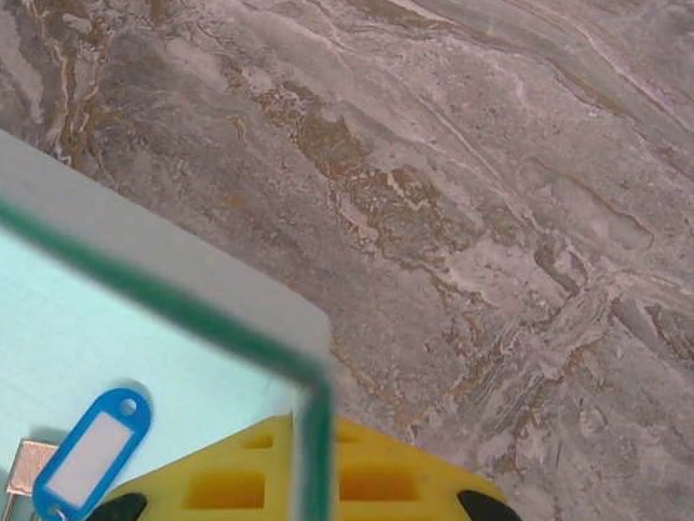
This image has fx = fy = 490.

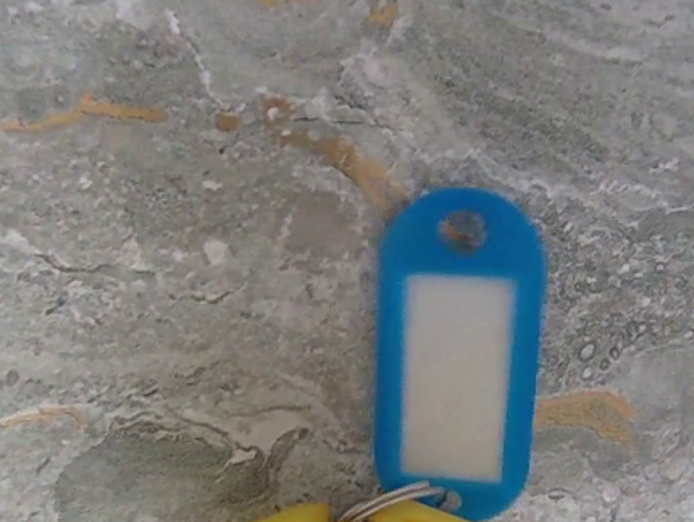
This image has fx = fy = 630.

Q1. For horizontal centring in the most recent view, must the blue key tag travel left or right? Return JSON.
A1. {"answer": "left"}

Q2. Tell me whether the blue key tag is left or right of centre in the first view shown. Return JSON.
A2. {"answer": "left"}

